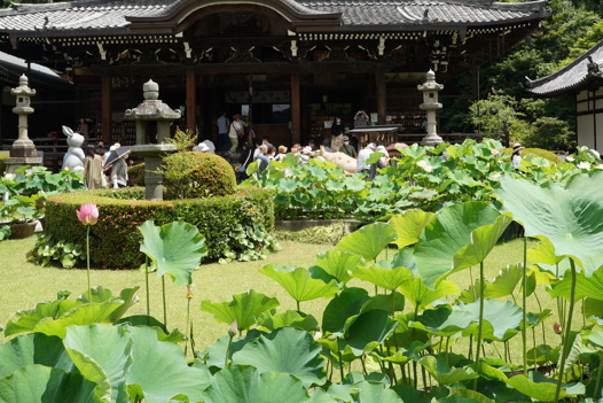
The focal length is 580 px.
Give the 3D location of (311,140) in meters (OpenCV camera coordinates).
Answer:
(0.25, -1.64, 15.27)

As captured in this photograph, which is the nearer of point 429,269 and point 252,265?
point 429,269

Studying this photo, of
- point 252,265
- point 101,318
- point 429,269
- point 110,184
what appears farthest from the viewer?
point 110,184

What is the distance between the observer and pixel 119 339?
43.4 inches

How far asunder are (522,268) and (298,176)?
19.2ft

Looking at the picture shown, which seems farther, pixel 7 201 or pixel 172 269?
pixel 7 201

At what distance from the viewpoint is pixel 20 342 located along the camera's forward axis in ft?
3.62

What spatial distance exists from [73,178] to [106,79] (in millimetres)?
6167

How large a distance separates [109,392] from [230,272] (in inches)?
179

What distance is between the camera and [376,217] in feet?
22.9

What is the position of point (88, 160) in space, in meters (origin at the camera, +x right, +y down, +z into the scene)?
(-3.50, -0.70, 9.52)

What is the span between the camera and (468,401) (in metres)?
1.28

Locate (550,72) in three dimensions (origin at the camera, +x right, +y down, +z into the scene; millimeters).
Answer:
(8872, -4598, 20333)

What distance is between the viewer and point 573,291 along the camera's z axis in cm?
129

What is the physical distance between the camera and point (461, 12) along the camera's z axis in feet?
45.5

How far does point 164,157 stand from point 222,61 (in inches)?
297

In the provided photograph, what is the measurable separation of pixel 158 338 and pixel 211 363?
15 centimetres

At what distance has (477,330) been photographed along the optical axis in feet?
5.17

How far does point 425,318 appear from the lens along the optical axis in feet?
5.16

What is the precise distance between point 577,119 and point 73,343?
63.4 ft

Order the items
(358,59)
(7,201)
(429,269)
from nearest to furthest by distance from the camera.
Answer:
(429,269) → (7,201) → (358,59)

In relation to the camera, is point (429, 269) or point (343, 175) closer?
point (429, 269)

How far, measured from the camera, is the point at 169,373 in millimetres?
1195
